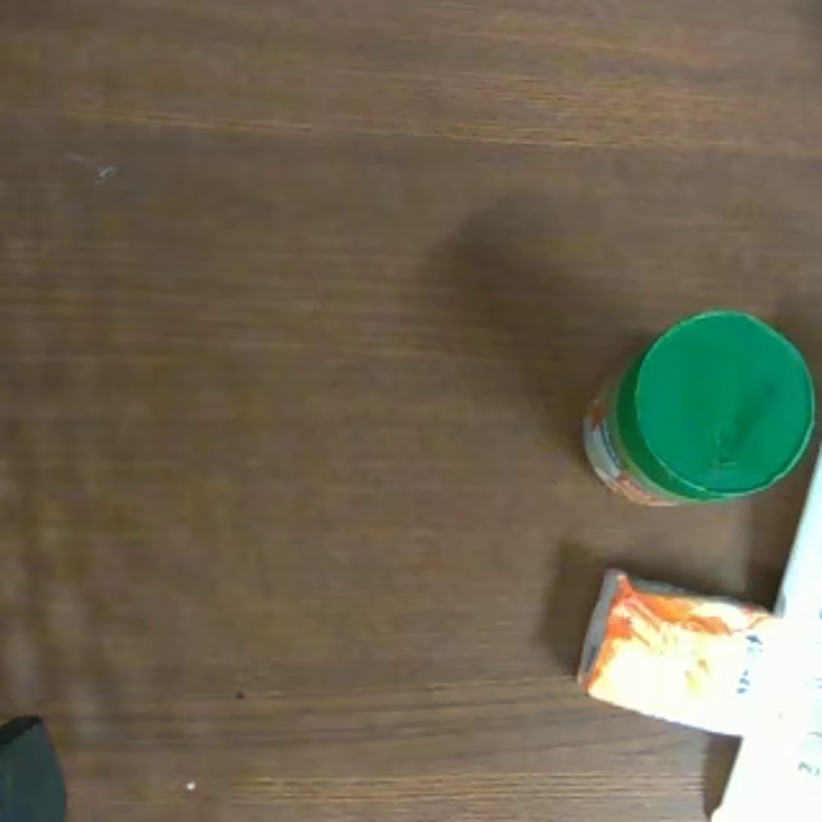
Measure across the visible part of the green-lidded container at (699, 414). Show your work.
Actual span ≈ 6.3 cm
Opposite edges: (650, 346), (754, 492)
Span in pixels = √((754 - 650)² + (492 - 346)²) = 179 px
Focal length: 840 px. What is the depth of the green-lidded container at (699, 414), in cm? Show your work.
Distance from the camera = focal length × actual span / span in pixels = 840 × 6.3 / 179 = 29.6 cm
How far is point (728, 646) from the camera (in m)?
0.34
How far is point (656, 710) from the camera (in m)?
0.34
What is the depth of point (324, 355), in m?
0.36
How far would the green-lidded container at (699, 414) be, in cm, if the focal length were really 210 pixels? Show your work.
Distance from the camera = focal length × actual span / span in pixels = 210 × 6.3 / 179 = 7.4 cm
